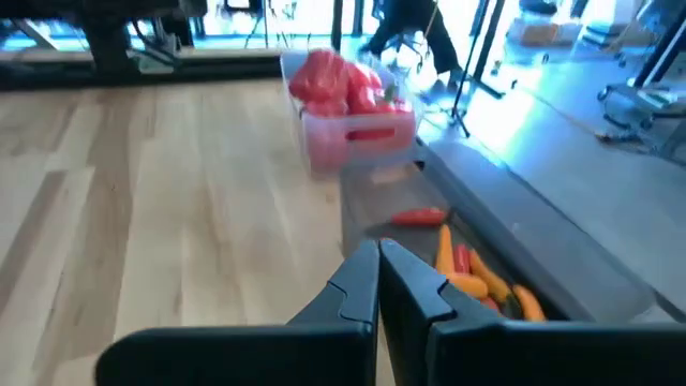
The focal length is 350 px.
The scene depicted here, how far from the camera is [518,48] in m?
4.217

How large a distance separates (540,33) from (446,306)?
5149 millimetres

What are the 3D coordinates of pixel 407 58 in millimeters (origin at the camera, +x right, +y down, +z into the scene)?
(601, -1423, 3615)

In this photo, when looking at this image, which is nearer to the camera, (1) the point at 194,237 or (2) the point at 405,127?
(1) the point at 194,237

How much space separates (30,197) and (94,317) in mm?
175

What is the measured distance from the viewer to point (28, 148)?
0.394 metres

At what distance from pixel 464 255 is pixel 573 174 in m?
2.223

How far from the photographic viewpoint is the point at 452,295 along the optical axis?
0.227ft

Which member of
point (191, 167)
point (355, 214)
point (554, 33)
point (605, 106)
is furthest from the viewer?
point (554, 33)

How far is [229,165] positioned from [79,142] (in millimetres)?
186

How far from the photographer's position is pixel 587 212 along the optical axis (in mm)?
1834

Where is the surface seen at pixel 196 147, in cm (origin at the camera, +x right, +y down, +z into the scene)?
(-18.8, -5.9, 42.7)

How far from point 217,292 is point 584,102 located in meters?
3.646

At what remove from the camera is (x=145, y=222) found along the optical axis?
12.76 inches

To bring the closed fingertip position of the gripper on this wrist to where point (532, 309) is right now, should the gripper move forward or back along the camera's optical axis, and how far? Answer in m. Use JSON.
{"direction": "forward", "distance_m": 0.159}

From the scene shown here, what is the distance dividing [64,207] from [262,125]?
242 millimetres

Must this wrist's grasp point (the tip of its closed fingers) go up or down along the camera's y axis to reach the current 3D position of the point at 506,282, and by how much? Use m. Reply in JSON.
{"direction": "down", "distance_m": 0.057}

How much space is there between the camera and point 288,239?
0.325m

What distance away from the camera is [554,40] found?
4.381 metres

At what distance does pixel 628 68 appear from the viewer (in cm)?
392.7

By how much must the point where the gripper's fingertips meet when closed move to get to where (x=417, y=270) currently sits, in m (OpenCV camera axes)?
(0.005, -0.001, -0.028)

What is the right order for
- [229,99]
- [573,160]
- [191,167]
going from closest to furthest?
[191,167] → [229,99] → [573,160]

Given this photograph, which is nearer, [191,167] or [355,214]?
[355,214]

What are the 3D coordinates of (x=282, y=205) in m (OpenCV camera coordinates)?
(-0.070, 0.010, 0.361)

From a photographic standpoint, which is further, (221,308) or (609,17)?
(609,17)

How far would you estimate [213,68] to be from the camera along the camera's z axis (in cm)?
59.2

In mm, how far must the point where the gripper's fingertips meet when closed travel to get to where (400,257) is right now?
20
